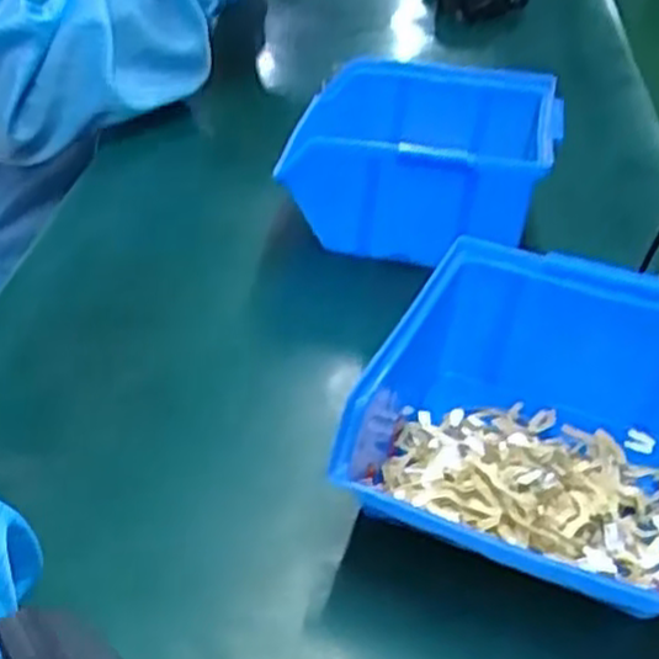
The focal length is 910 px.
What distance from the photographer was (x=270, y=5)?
713 millimetres

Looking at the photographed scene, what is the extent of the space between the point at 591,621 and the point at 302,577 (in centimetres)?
9.8

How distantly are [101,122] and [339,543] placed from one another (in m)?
0.328

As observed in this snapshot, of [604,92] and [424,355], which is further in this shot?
[604,92]

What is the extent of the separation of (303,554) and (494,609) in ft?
0.228

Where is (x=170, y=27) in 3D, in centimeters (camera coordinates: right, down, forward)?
(-9.3, -17.2, 54.2)

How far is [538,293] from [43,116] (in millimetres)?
324

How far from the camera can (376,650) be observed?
11.98 inches

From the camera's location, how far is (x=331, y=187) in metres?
0.455

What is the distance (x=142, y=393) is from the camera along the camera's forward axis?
15.92 inches

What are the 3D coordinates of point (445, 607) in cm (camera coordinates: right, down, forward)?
(4.0, 9.8, 31.9)

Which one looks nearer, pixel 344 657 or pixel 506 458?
pixel 344 657

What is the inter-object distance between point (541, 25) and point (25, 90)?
396 mm

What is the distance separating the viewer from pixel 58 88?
1.773 feet

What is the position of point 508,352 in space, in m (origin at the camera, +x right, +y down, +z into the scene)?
(0.071, 0.011, 0.389)

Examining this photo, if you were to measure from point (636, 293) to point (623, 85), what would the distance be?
0.307m

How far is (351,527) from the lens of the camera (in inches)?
13.52

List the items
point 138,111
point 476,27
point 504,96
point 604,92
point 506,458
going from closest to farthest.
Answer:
1. point 506,458
2. point 504,96
3. point 138,111
4. point 604,92
5. point 476,27

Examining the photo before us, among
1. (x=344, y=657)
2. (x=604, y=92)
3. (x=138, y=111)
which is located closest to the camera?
(x=344, y=657)

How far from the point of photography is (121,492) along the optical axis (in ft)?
1.172

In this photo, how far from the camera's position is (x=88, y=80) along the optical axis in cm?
54.9

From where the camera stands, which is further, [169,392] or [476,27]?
[476,27]

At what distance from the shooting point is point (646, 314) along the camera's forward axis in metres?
0.361
